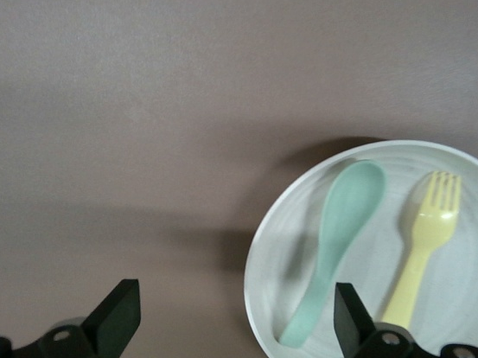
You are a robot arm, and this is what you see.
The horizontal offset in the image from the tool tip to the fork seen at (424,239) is 12.8 centimetres right.
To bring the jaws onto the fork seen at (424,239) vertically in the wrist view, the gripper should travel 1.0 centimetres up.
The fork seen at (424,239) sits 23.6 centimetres from the camera.
